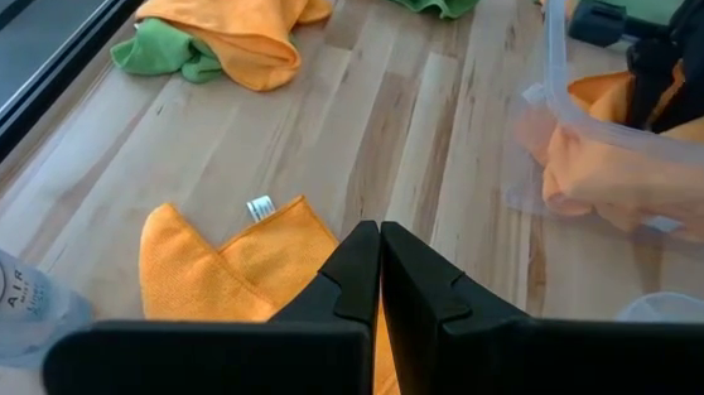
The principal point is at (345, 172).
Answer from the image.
Give the 3D coordinates of the white label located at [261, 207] relative to the camera origin, in cm, with the axis convention x right, y down, z forward. -> [-7.6, 3.3, 37.3]
